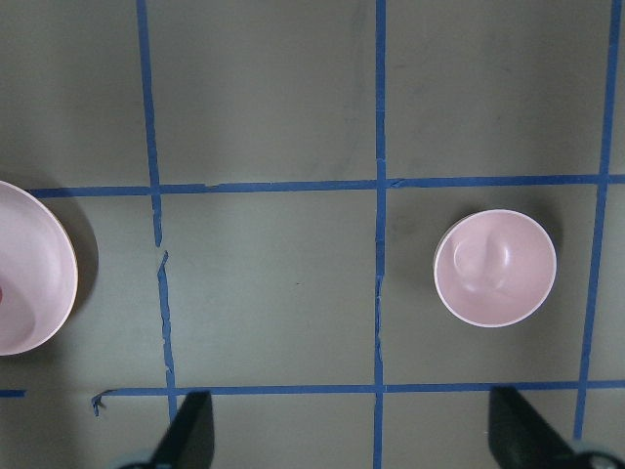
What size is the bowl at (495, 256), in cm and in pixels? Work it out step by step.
True size ≈ 11.9 cm
Edge pixels: (495, 210), (495, 326)
Size in pixels = 326 - 210 = 116 px
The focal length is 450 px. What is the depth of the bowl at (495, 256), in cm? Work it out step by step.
Distance from the camera = focal length · true size / size in pixels = 450 · 11.9 / 116 = 46.2 cm
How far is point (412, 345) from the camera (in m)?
0.520
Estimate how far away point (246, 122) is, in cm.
47.8
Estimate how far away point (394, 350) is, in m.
0.522
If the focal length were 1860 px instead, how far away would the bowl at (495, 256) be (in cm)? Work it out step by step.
Distance from the camera = focal length · true size / size in pixels = 1860 · 11.9 / 116 = 190.8 cm
